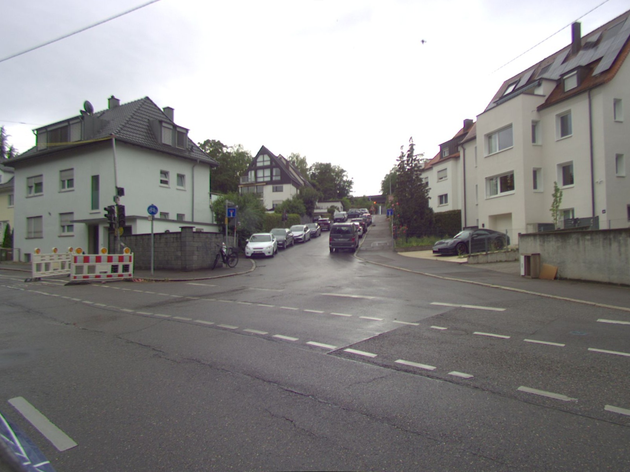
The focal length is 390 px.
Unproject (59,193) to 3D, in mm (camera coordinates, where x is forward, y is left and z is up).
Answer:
(27454, 17672, 2875)

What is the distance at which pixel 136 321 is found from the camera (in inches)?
1005

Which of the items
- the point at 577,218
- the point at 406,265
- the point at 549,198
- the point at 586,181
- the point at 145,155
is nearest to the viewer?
the point at 406,265

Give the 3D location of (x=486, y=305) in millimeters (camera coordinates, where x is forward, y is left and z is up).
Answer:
(8085, -3541, -1387)

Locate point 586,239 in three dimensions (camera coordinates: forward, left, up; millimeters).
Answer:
(11509, -8036, -113)

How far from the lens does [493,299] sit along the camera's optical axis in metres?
8.59

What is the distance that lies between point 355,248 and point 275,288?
1584 centimetres

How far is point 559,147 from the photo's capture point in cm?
2374

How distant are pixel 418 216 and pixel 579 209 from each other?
11108mm

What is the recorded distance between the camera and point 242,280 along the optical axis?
15.0 m

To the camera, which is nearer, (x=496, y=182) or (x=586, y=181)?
(x=586, y=181)

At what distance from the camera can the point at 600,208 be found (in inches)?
840

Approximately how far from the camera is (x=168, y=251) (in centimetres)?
1801

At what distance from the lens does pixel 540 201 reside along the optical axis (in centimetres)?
2482

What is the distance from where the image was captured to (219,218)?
26.9m

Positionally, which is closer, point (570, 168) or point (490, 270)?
point (490, 270)

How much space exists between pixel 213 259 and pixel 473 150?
76.4ft

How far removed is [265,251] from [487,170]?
54.8 feet

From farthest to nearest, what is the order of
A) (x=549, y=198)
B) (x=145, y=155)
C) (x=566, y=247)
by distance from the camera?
(x=145, y=155) > (x=549, y=198) > (x=566, y=247)

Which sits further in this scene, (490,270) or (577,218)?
(577,218)

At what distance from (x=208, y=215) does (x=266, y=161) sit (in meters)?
40.3

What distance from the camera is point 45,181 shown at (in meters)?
28.5

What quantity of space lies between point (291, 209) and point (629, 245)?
39.5m
